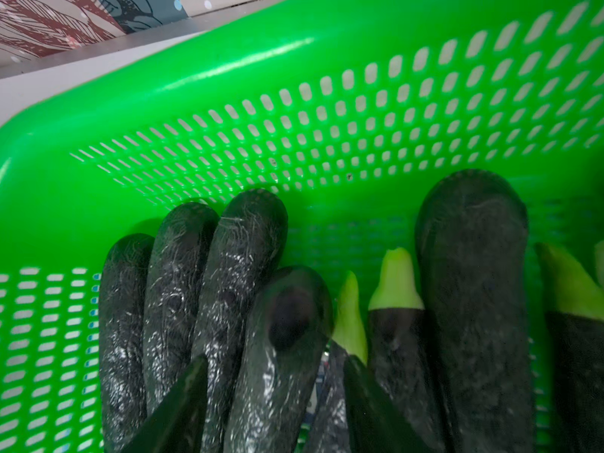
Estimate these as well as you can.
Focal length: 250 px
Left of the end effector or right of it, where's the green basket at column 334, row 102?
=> right
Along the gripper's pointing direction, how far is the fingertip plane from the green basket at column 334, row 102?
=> 0.042 m
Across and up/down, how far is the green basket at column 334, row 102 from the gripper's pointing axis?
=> right 0.021 m, up 0.083 m
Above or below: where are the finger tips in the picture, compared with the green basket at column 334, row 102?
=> below
